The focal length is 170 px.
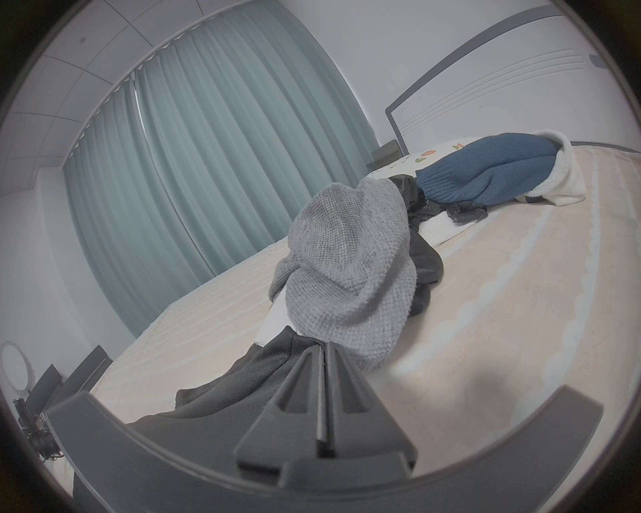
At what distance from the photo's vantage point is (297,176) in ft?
3.969

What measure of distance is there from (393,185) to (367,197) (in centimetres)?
5.7

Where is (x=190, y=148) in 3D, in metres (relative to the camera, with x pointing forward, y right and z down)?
(1.020, -1.013, -0.850)

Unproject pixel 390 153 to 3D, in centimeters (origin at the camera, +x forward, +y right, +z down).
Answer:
(108.5, 51.3, -74.4)

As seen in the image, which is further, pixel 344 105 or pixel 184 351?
pixel 344 105

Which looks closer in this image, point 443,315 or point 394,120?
point 443,315

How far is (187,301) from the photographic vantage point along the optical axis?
2.458 ft

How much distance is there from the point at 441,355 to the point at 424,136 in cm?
112.5

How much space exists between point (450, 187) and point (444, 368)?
23.1 cm

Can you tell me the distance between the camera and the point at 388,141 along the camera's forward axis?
113.4 centimetres

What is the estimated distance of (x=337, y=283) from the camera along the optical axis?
0.394ft

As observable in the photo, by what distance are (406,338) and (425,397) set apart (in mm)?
48

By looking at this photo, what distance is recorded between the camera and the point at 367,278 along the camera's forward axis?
0.106 metres

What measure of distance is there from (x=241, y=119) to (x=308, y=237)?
1.440 m

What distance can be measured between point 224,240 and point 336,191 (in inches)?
51.68

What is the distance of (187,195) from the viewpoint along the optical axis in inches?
43.85

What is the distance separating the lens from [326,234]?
0.534 ft

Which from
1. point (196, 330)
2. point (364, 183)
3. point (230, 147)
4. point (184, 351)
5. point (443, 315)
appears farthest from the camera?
point (230, 147)

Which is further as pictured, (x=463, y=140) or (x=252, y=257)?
(x=252, y=257)

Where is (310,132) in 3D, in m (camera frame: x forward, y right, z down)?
(1.150, -0.072, -0.951)

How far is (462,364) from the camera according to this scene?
77 millimetres

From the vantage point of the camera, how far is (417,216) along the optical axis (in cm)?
22.0

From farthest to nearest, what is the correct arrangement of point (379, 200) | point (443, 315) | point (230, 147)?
point (230, 147) > point (379, 200) > point (443, 315)
